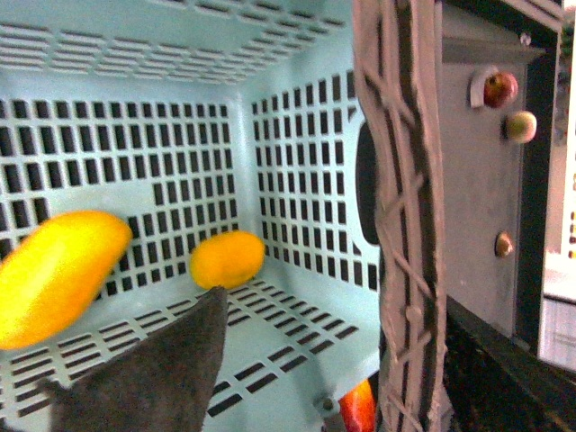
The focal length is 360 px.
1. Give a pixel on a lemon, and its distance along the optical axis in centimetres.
[227, 259], 36.1 cm
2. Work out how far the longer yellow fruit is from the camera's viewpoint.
~25.5 cm
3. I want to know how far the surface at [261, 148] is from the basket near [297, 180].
~5.7 cm
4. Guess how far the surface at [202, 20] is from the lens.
~22.0 cm
